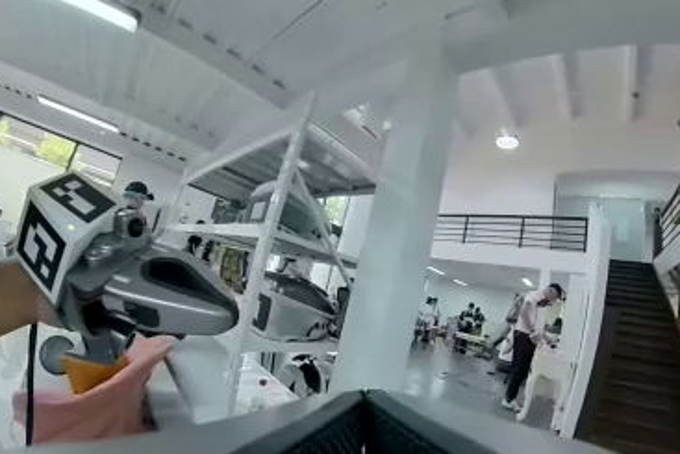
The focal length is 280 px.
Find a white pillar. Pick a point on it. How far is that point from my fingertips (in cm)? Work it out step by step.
Where the fingertips would meet: at (356, 388), depth ~ 10.7 cm
White pillar: at (401, 217), depth ~ 117.8 cm
Forward = object depth - fingertip depth = 117.8 - 10.7 = 107.1 cm
Right of the fingertips ~ 12.1 cm
Down from the fingertips ~ -21.7 cm
Total distance = sqrt(forward**2 + right**2 + down**2) = sqrt(107.1**2 + 12.1**2 + (-21.7)**2) = 109.9 cm
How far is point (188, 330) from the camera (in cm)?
20.2
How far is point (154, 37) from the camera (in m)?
1.67
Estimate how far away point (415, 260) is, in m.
1.23
